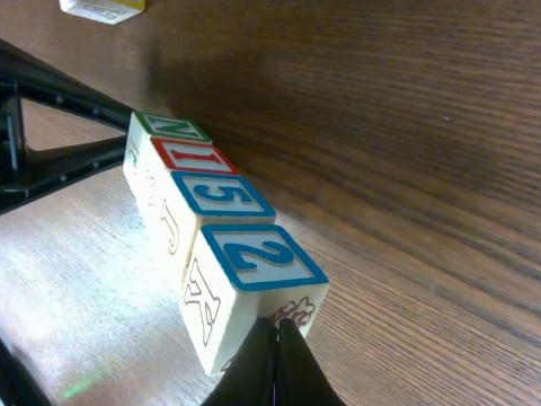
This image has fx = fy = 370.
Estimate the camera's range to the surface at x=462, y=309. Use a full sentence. The image puts the surface at x=462, y=309 at a depth of 4.7 in.
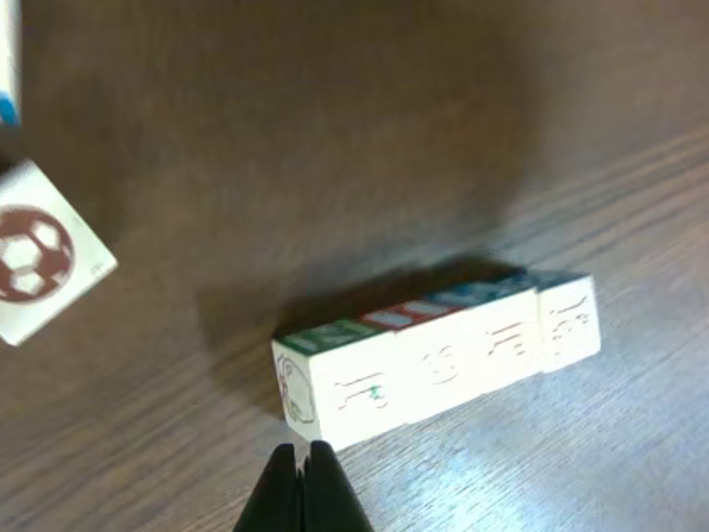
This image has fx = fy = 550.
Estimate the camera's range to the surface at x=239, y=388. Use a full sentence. The image puts the surface at x=239, y=388 at a depth of 7.0 in.
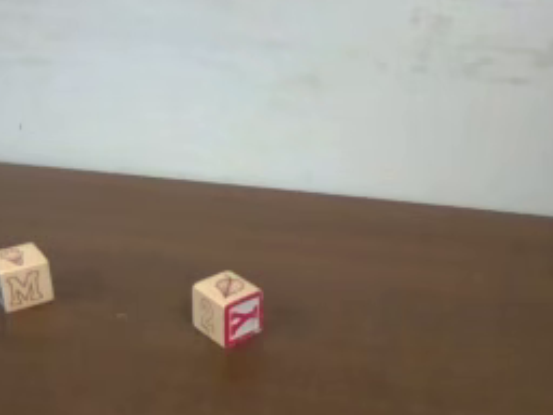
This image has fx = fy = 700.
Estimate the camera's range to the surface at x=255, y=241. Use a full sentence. The image puts the surface at x=255, y=241 at a depth of 21.6 in.
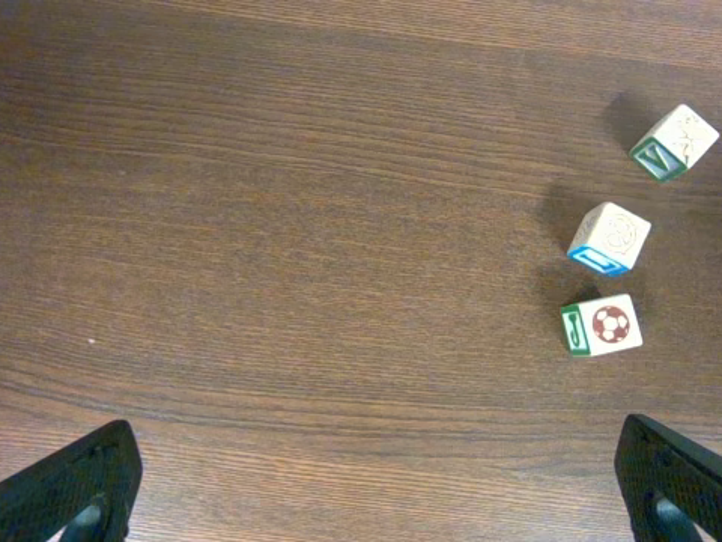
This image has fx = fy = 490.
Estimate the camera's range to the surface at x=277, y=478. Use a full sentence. The image puts the surface at x=277, y=478 at a depth of 11.3 in.
